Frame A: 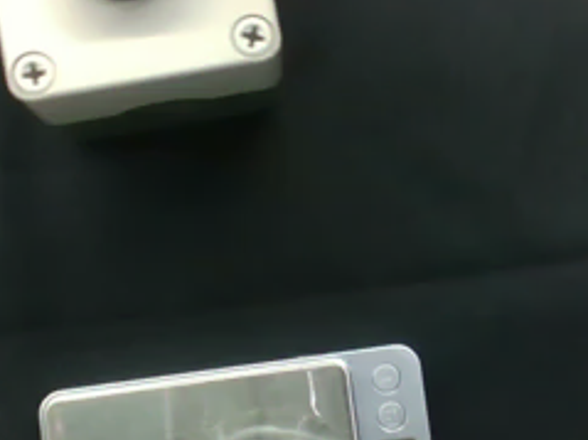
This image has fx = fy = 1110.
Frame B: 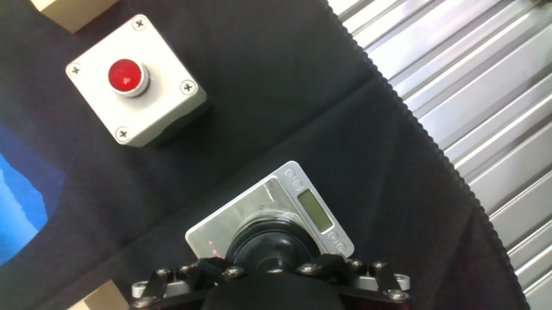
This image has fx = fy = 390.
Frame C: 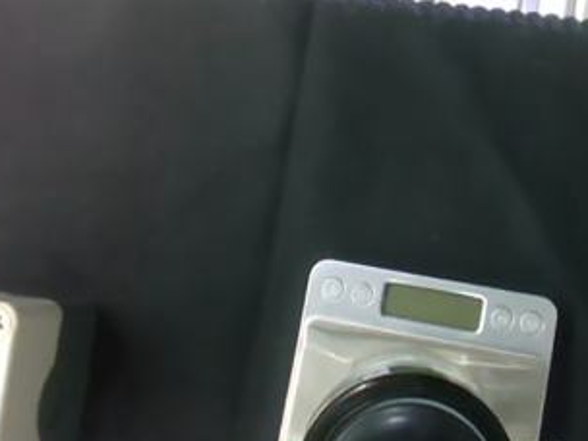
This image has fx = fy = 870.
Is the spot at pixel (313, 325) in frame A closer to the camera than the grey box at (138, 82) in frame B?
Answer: No
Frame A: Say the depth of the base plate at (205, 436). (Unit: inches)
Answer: Approx. 14.3 inches
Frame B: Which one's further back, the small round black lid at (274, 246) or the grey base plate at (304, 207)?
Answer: The grey base plate
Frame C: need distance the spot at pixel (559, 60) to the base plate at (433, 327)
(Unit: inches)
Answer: Approx. 5.1 inches
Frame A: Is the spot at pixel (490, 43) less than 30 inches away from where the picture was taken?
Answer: Yes
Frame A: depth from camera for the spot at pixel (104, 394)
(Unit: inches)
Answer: Approx. 14.3 inches
